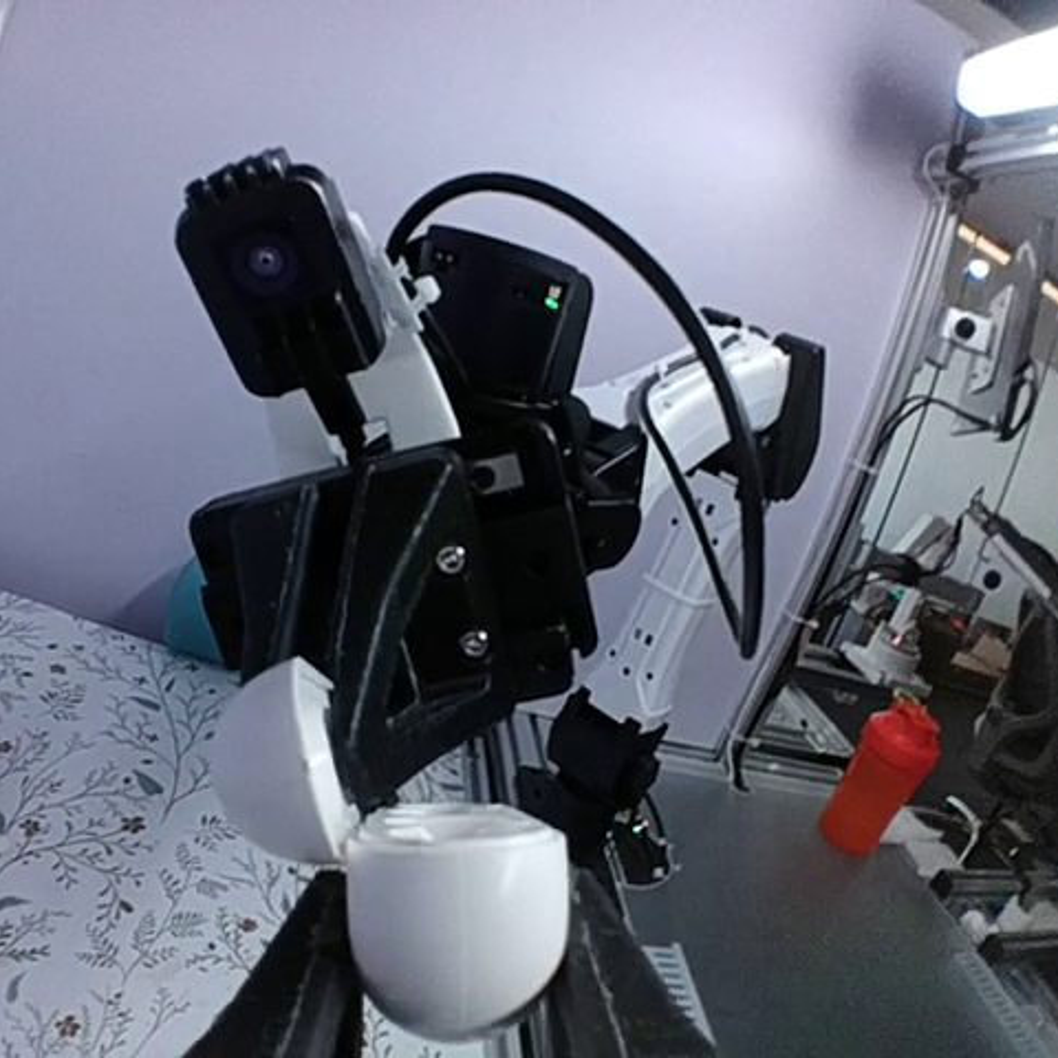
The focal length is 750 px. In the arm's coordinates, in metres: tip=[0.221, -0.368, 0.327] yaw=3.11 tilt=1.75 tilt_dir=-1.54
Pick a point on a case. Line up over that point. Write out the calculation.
Case: pixel (457, 882)
Going straight down, the gripper lands at: (452, 899)
Offset right in the picture ≈ -0.005 m
Offset up in the picture ≈ -0.015 m (as if seen from straight overhead; perspective puts the point's pixel above the landing spot)
Picture right, in the arm's axes = (cos(yaw), sin(yaw)) = (cos(3.11), sin(3.11)) = (-1.000, 0.032)
Picture up, in the arm's axes = (-sin(yaw), cos(yaw)) = (-0.032, -1.000)
Move = offset right × picture right + offset up × picture up = -0.005 × (-1.000, 0.032) + (-0.015) × (-0.032, -1.000) = (0.005, 0.015) m
New position = tip + move = (0.221, -0.368) + (0.005, 0.015) = (0.226, -0.353) m
Distance to move = √(0.005² + 0.015²) = 0.016 m
Lined up before the move (within 0.02 m)? 0.016 < 0.02, so yes
